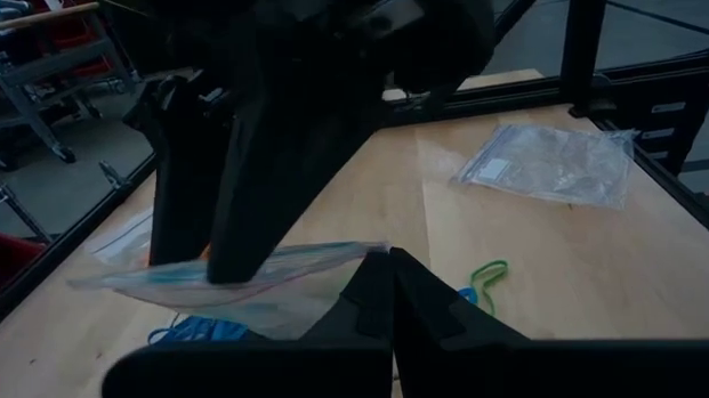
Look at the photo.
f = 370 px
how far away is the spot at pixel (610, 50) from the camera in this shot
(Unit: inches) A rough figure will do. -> about 105 in
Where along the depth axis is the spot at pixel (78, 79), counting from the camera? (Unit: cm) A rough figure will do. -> about 357 cm
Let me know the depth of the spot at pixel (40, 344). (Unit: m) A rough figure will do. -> about 0.37 m
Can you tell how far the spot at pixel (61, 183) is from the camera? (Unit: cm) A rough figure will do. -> about 267 cm
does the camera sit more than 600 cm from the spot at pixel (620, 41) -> no
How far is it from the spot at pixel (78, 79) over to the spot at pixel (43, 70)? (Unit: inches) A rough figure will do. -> about 23 in
